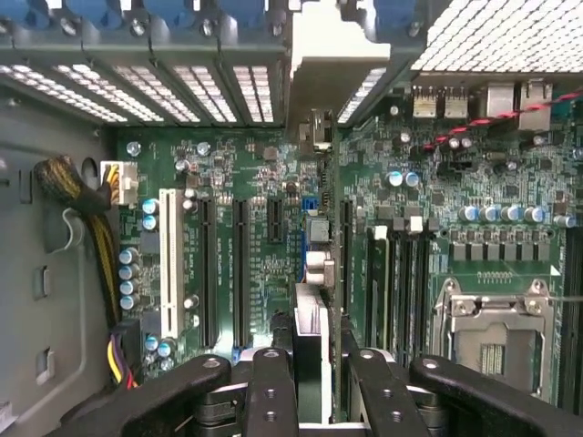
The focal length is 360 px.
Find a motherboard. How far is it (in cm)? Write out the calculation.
Location: (452, 228)
Endpoints: (120, 231), (565, 256)
Apparent size = sqrt((565 - 120)^2 + (256 - 231)^2) = 446 px
Physical size: about 27.5 cm
Depth = focal length * physical size / apparent size = 360 * 27.5 / 446 = 22.2 cm
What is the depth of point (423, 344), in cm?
22.0
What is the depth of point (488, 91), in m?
0.188
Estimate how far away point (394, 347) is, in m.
0.219
